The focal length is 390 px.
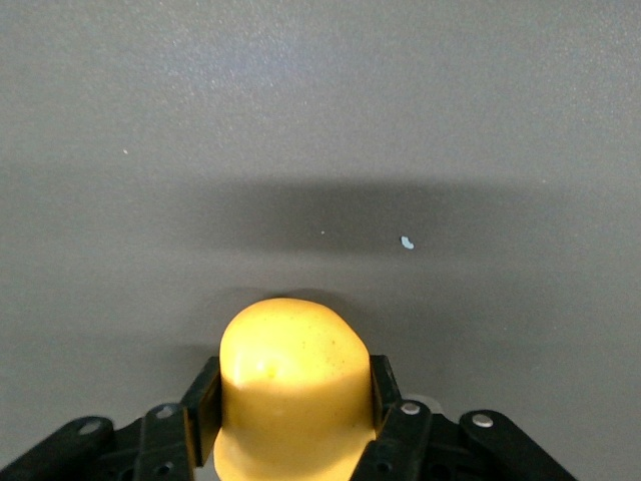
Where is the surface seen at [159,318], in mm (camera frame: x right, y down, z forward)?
(-72, 32, 170)

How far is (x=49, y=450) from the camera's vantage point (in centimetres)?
9.7

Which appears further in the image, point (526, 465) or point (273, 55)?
point (273, 55)

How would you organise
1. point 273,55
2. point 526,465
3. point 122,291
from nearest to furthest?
point 526,465
point 273,55
point 122,291

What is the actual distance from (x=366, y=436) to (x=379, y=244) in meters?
0.075

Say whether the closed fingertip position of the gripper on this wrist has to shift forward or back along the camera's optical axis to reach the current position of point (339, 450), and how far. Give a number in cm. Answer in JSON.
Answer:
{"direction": "back", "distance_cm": 2.9}

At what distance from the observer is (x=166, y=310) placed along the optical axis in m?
0.169

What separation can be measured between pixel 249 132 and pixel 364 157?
1.79 inches

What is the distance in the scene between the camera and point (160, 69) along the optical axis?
142mm

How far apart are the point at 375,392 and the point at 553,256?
0.099 m

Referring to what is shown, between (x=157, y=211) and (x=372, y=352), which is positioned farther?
(x=372, y=352)

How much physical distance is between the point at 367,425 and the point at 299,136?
112 millimetres

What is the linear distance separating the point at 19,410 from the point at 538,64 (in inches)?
10.61

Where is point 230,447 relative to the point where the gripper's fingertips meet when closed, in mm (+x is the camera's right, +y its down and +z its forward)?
(-23, 10, -26)

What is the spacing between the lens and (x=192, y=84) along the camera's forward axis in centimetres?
14.4

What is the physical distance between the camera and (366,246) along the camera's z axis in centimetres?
16.4

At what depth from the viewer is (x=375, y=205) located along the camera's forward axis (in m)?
0.159

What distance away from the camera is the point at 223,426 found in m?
0.142

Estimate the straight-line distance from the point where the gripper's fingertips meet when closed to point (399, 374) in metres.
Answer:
0.049

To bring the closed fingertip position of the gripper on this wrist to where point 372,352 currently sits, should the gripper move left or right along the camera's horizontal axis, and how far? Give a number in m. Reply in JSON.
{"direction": "right", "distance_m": 0.033}

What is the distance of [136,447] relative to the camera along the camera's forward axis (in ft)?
0.347

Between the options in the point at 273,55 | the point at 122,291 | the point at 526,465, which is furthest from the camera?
the point at 122,291

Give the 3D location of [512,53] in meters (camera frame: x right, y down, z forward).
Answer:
(0.071, -0.072, 0.145)

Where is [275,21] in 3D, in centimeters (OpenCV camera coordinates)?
(-1.7, -8.1, 13.9)

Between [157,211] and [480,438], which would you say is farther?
[157,211]

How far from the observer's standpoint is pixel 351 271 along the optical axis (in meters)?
0.167
